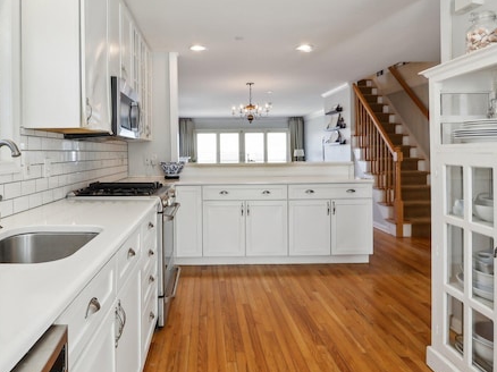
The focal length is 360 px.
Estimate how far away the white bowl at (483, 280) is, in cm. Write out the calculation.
Edge pixels: (472, 278), (494, 278)
Real size ≈ 9.7 cm
Size in pixels = 494 − 472 = 22 px
Distance from the camera = focal length × real size ÷ size in pixels = 360 × 9.7 ÷ 22 = 158.7 cm
